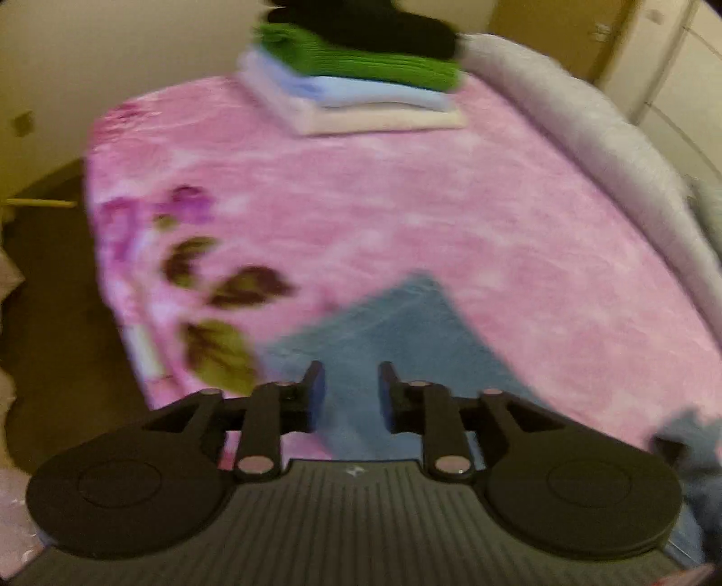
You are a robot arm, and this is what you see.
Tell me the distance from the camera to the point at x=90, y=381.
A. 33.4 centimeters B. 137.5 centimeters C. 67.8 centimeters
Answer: C
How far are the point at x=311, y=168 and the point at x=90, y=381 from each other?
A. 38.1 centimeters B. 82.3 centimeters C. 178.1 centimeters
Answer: B
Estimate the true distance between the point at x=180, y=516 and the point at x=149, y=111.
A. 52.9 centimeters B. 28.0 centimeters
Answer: A
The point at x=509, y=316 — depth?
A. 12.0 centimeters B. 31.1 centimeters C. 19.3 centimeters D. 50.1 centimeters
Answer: B
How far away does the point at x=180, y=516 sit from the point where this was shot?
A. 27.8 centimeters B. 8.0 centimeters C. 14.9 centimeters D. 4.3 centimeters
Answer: D
